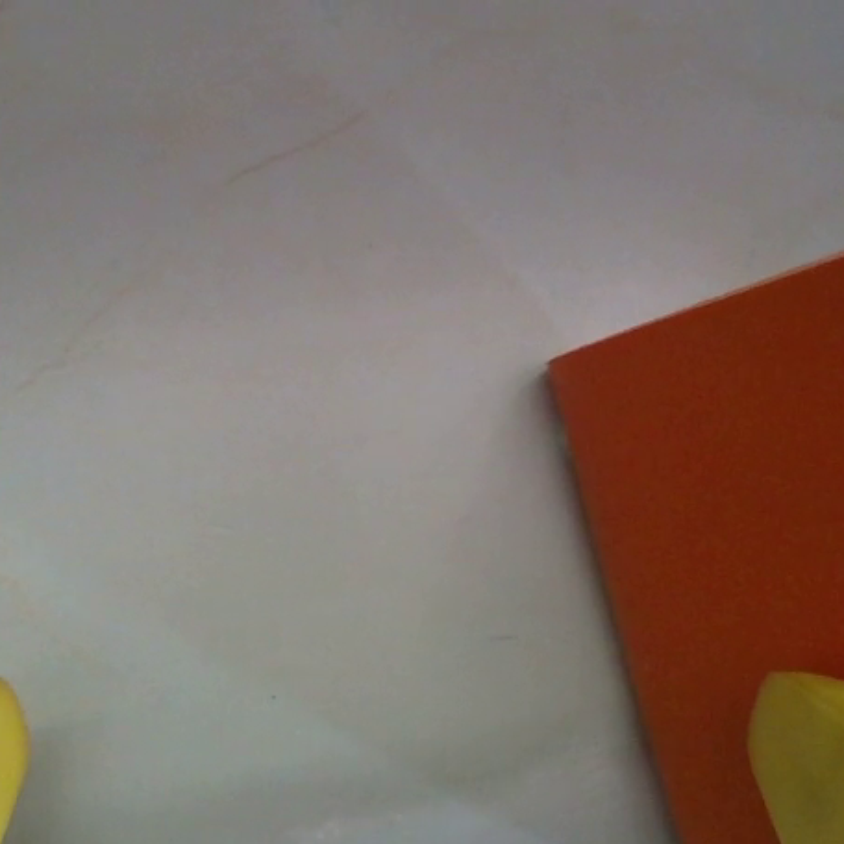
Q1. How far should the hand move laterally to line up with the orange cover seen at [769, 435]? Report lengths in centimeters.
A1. Right: 5.0 centimeters.

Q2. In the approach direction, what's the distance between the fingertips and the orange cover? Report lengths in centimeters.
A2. About 1.6 centimeters.

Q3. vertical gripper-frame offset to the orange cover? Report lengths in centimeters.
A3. Up: 3.2 centimeters.

